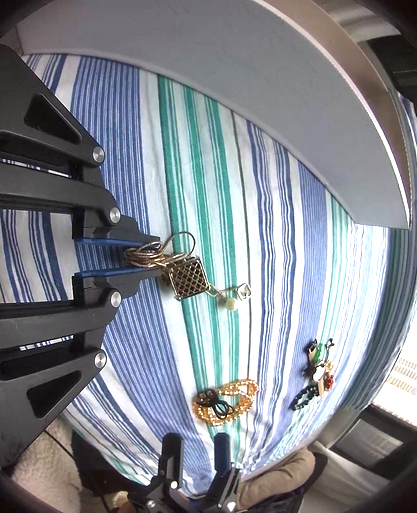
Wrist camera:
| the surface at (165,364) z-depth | 14.5 centimetres |
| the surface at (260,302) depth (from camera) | 17.5 centimetres |
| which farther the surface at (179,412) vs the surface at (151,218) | the surface at (179,412) |
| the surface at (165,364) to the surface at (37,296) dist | 11.3 centimetres |
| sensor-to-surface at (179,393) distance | 15.6 centimetres |
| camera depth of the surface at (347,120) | 8.6 centimetres |
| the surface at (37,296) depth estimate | 9.7 centimetres |
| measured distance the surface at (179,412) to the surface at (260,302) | 14.9 centimetres |
